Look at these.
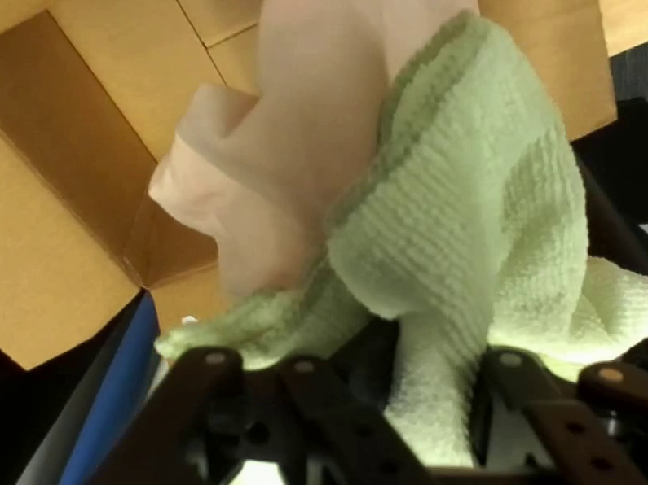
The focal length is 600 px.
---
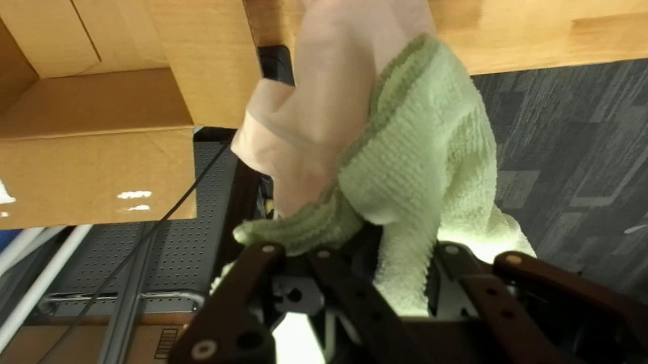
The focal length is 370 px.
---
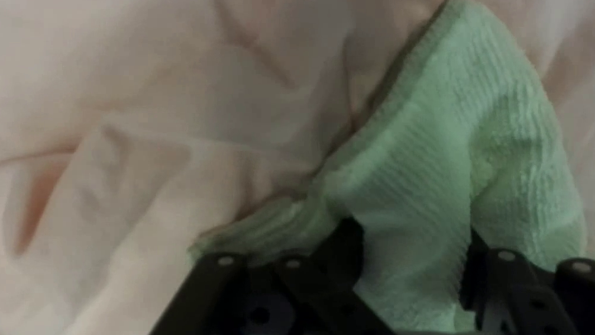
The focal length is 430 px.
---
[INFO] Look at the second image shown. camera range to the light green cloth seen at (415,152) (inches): 5.4
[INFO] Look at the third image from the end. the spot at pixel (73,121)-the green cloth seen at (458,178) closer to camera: green cloth seen at (458,178)
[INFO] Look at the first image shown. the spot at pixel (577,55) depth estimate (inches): 14.4
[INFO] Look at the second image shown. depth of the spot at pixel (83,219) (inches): 17.3
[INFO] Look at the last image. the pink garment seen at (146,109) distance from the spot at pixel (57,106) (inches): 1.1
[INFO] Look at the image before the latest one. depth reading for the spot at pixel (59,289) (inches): 41.0
